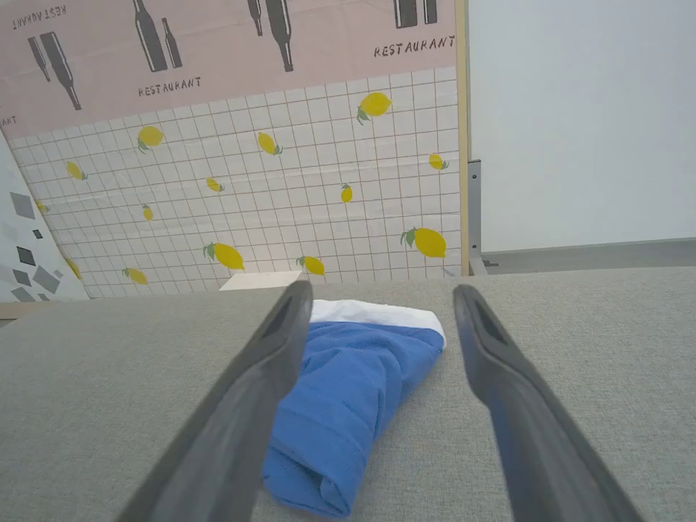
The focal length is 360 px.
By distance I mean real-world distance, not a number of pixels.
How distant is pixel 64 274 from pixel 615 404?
149.7cm

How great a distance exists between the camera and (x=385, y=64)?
0.77m

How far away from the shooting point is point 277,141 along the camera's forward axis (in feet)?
2.92

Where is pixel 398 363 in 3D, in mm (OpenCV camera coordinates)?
(36, 71, 247)

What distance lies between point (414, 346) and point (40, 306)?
61.86 inches

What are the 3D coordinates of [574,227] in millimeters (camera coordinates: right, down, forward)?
(666, -99, 1005)

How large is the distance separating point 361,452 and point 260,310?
0.27 metres

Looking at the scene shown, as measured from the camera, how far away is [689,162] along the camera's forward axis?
87.3cm

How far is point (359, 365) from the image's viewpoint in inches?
9.11

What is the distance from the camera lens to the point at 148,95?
89.5 centimetres

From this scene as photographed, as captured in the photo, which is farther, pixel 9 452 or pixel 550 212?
pixel 550 212

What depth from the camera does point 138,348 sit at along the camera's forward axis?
1.319 feet

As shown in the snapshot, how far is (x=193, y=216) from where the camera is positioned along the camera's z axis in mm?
1028

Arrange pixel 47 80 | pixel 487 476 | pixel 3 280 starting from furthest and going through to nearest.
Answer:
pixel 3 280
pixel 47 80
pixel 487 476

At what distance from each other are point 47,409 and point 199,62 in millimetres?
783

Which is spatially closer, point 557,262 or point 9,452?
point 9,452

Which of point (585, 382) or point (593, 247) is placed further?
point (593, 247)

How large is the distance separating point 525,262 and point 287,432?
3.445ft

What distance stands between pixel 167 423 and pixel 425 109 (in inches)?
29.86

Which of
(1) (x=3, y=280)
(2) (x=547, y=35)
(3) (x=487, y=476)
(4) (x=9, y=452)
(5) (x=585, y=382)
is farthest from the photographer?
(1) (x=3, y=280)

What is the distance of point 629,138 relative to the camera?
2.887 feet

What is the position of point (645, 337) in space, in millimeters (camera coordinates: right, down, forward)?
(256, 66, 288)

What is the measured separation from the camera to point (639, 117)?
2.804 feet
